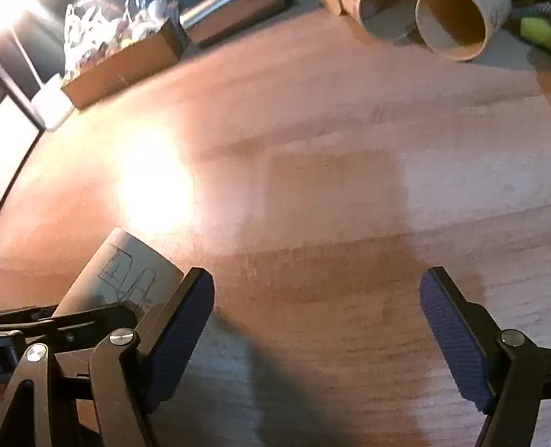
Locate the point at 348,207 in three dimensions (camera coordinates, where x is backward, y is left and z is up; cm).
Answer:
(-20.9, -4.7, 1.0)

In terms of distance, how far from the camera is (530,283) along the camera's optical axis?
13.5cm

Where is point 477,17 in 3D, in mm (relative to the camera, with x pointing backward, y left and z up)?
(-216, -183, 188)

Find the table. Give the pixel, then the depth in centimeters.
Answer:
(375, 180), 21.0 centimeters

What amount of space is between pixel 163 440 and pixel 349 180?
0.221 metres

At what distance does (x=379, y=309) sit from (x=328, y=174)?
0.342 ft

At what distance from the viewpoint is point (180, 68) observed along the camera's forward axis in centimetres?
44.1

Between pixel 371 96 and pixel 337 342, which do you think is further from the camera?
pixel 371 96

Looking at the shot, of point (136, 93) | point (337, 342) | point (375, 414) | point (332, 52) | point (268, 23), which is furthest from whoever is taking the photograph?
point (136, 93)

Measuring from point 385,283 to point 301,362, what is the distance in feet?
0.210

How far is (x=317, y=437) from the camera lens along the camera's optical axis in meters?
0.146

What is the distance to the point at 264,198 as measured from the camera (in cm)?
24.2

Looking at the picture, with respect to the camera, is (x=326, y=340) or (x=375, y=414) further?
(x=326, y=340)

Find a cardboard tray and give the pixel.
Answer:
(124, 63)

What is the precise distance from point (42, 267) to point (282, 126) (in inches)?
12.84

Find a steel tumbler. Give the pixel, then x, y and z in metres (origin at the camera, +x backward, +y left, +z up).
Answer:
[236,4], at (-0.395, 0.065, 0.310)

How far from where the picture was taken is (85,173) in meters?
0.386

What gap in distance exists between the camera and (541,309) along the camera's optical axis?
126 mm

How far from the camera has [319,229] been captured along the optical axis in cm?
21.0

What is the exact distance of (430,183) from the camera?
0.630 ft
